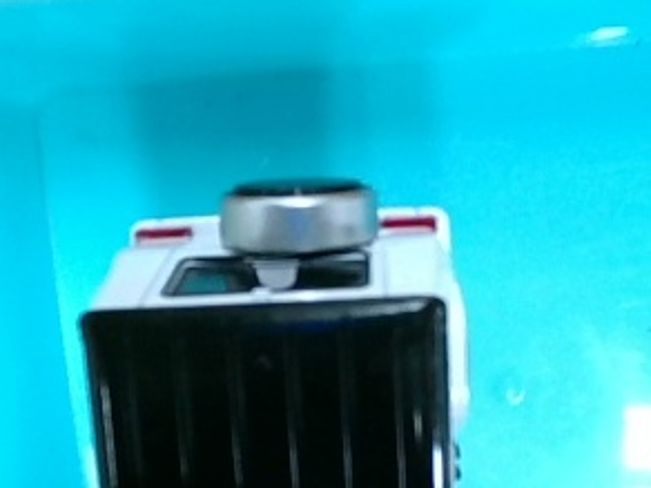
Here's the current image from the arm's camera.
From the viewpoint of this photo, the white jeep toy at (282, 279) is 11.4 centimeters away.
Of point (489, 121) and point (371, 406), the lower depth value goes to point (371, 406).
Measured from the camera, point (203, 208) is 28.9 centimeters away.
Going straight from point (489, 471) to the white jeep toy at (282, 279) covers 19.7 centimeters.
